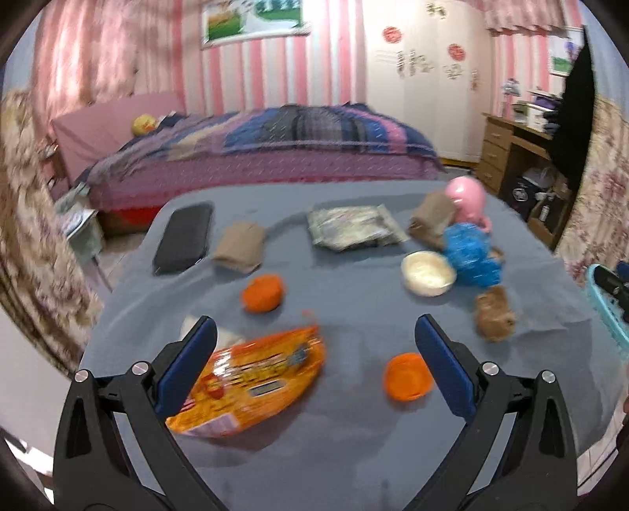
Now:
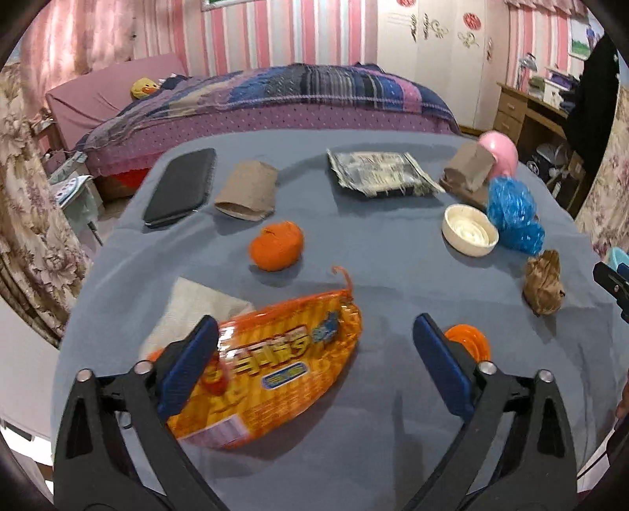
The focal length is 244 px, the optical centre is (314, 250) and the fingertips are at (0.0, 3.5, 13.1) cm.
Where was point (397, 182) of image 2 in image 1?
[365, 235]
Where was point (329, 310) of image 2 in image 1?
[299, 342]
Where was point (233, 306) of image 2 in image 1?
[229, 338]
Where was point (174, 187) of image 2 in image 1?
[178, 238]
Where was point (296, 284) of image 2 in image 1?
[277, 323]
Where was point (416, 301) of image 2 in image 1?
[371, 336]
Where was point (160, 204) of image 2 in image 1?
[166, 253]
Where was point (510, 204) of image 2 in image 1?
[463, 248]
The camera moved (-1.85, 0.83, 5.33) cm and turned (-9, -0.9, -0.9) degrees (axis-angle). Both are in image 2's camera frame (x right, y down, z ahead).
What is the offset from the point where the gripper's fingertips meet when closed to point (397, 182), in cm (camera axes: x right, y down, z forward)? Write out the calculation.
Same point in image 1: (365, 235)
Lens distortion: too large to triangulate
Estimated depth: about 24.8 cm
Right of the camera: about 9.1 cm
Down from the camera: about -7.4 cm
Offset = (right, down, depth) - fingertips = (9.1, -7.4, 24.8) - (0.0, 3.5, 13.1) = (9.1, -10.9, 11.7) cm
If I closed now, would that point be between the fingertips? no
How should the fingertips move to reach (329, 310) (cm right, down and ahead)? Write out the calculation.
Same point in image 1: (299, 342)
Lens distortion: small
With the camera's turn undone = (299, 342) rotated by (9, 0.9, 0.9) degrees = (302, 300)
Parallax in x = 302 - 329 = -27 px
Pixels from centre = 302 - 314 = -12 px
Depth = (focal length * move right - pixels from centre * move ahead) / parallax = (244 * (-1.85) - (-12) * 5.33) / (-27) = (-451.4 - (-63.96)) / (-27) = -387.44 / (-27) = 14.3 cm
Right of the camera = (x - centre x) * depth / focal length = (329 - 314) * 14.3 / 244 = 0.9 cm
Down from the camera = (y - centre y) * depth / focal length = (310 - 250) * 14.3 / 244 = 3.5 cm
Offset = (right, down, depth) - fingertips = (0.9, 3.5, 14.3) - (0.0, 3.5, 13.1) = (0.9, 0.0, 1.2) cm
If I closed now, would that point be between the fingertips? maybe
